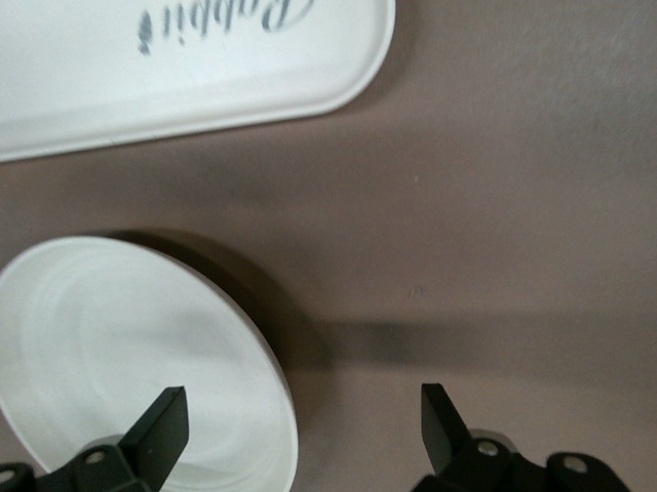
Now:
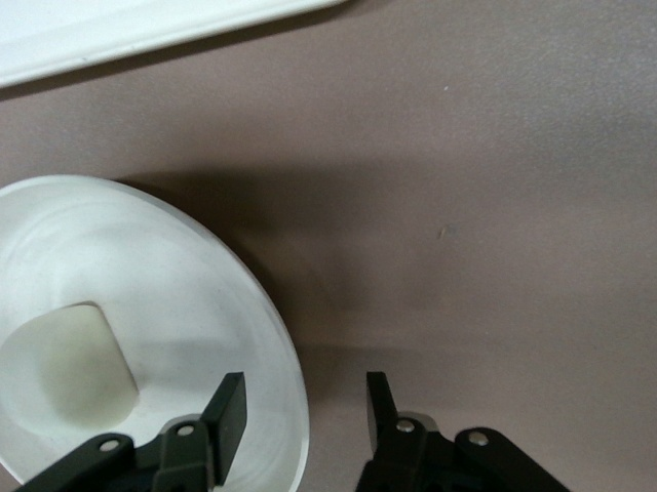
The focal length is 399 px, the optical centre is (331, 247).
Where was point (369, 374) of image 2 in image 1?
on the gripper
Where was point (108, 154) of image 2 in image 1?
[130, 213]
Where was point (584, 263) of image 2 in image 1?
[524, 325]
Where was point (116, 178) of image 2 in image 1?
[137, 233]
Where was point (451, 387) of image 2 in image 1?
[416, 415]
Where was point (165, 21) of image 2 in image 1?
[181, 113]
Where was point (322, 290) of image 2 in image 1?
[312, 334]
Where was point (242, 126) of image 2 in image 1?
[246, 200]
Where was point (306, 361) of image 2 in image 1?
[298, 388]
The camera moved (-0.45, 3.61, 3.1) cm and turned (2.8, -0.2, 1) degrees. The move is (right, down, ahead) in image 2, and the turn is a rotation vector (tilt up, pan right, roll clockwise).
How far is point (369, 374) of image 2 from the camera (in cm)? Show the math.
Match in image 1: it moves with the camera, so can't triangulate
Estimated depth ≈ 15.2 cm
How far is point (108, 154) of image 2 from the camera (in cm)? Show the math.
Match in image 1: (130, 213)
Lens distortion: small
Corrected for the turn = (130, 213) rotated by (-2.8, 0.2, -1) degrees = (132, 236)
Shift in y = 236 - 154 = 82 px
Pixels from centre = 236 - 247 = -11 px
Depth = (focal length × move down - pixels from centre × move ahead) / shift = (399 × 3.61 - (-11) × 3.1) / 82 = (1440.39 - (-34.1)) / 82 = 1474.49 / 82 = 18.0 cm
